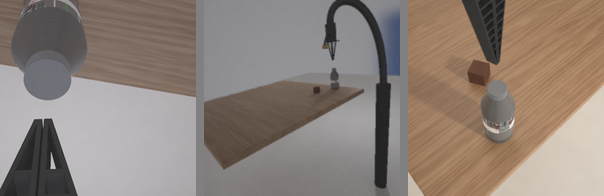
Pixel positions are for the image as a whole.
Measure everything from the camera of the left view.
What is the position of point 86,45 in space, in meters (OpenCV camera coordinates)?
(-0.009, -0.040, 0.197)

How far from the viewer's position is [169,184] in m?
1.854

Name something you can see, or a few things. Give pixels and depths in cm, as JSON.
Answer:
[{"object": "bottle", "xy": [49, 41], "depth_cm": 16.9}]

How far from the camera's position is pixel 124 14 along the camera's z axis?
0.295 meters

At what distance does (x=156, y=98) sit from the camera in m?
1.414

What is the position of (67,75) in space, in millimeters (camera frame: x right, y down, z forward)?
(-19, -14, 159)

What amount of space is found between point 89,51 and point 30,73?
168mm

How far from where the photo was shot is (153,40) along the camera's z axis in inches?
12.56

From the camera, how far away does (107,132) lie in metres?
1.512

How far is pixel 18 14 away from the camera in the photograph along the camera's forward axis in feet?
0.909

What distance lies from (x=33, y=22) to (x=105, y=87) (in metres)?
1.159

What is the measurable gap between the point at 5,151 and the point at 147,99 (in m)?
0.876

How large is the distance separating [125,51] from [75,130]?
1.190 m

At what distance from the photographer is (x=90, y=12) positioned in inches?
11.35

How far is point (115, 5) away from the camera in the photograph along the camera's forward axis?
288 mm
